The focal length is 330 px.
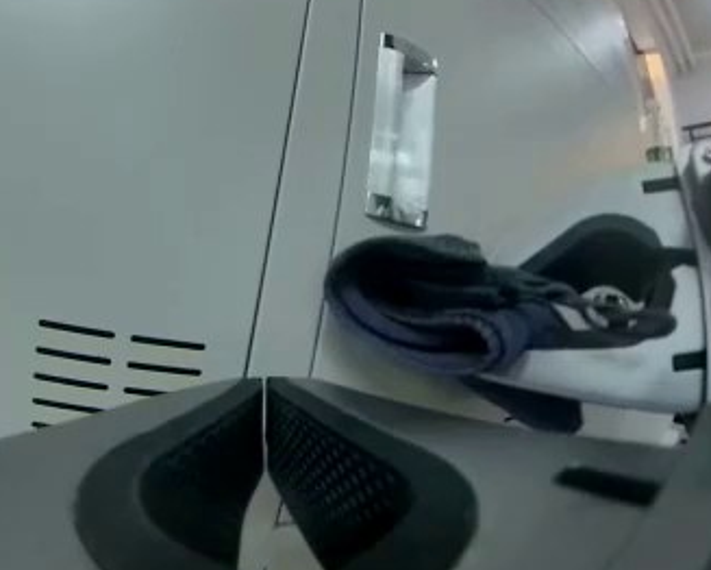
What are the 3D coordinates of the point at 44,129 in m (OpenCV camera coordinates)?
(-0.108, -0.052, 0.072)

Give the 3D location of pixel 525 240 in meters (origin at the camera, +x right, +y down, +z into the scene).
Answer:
(0.123, -0.028, 0.237)

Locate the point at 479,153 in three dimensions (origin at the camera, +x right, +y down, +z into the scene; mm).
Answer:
(81, -79, 200)

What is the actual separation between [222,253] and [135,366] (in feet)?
0.184

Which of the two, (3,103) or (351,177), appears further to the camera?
(351,177)

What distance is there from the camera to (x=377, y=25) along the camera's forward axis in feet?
0.483

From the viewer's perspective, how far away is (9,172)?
0.224 ft

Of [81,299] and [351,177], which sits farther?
[351,177]

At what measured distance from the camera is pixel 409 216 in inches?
6.71

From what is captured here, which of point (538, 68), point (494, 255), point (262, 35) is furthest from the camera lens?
point (538, 68)

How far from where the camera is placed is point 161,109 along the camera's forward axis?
3.78 inches

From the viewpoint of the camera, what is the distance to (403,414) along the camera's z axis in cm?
8.8

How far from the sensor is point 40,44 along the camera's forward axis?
0.063 meters

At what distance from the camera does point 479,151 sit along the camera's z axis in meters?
0.200

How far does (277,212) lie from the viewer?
13.0cm

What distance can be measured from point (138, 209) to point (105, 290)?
0.033 metres

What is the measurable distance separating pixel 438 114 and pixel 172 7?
15.1cm

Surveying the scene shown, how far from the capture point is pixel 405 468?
6.2 centimetres

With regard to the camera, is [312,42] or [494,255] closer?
[312,42]

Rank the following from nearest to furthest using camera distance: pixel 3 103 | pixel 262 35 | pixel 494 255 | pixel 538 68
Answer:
1. pixel 3 103
2. pixel 262 35
3. pixel 494 255
4. pixel 538 68

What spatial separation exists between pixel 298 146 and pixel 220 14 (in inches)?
2.77

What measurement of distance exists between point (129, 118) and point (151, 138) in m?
0.012

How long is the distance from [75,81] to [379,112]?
14.0 centimetres
